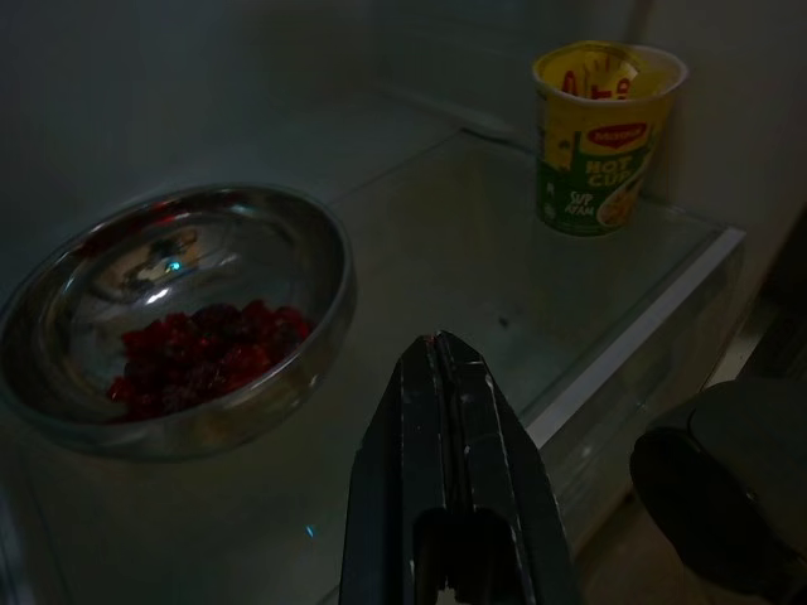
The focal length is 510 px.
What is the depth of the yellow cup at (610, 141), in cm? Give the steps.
Physical span ≈ 12.3 cm
Endpoints: (610, 43), (610, 231)
Span in pixels = 231 - 43 = 188 px
Depth = focal length * physical span / span in pixels = 510 * 12.3 / 188 = 33.4 cm
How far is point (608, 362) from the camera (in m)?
0.283
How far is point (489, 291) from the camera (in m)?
0.338
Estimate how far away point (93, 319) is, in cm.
27.0
